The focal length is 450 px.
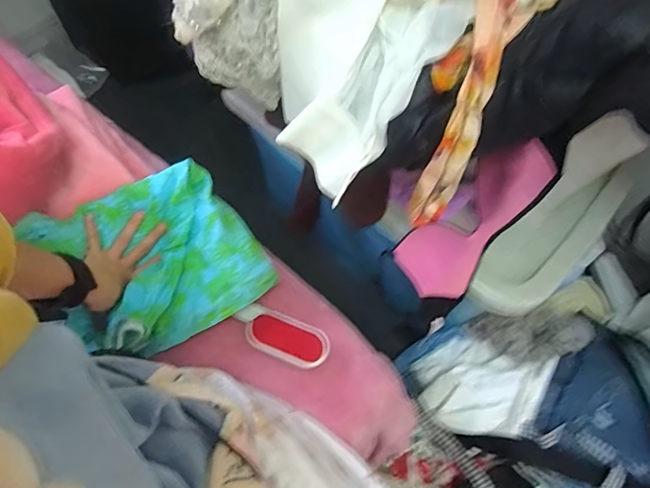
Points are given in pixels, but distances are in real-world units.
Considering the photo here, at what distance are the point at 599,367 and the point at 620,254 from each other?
380mm

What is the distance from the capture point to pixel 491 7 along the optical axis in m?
0.387

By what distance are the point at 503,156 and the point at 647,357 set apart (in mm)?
602

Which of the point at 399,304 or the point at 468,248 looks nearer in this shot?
the point at 468,248

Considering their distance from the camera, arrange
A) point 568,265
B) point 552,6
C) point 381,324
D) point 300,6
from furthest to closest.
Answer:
point 381,324 → point 568,265 → point 300,6 → point 552,6

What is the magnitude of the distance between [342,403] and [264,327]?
148 mm

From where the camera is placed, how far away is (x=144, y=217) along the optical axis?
63.9 centimetres

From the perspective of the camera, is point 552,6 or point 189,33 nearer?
point 552,6

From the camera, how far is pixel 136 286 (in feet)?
1.877

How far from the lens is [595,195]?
2.675 ft

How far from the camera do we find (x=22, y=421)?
0.219 meters

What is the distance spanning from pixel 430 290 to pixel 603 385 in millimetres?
413

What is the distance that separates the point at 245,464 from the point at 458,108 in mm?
393

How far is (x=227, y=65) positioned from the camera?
0.517m

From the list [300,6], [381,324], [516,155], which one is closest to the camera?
[300,6]

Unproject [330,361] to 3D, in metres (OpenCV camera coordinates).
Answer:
(0.008, 0.166, 0.628)

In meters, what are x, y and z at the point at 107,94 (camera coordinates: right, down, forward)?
(-0.653, -0.448, 1.337)

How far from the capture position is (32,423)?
22.4 cm

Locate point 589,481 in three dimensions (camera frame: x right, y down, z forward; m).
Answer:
(0.446, 0.399, 0.751)

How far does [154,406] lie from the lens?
0.378m

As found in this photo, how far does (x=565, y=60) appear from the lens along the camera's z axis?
1.268 ft

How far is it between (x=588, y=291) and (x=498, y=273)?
0.510m

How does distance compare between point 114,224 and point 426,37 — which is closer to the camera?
point 426,37
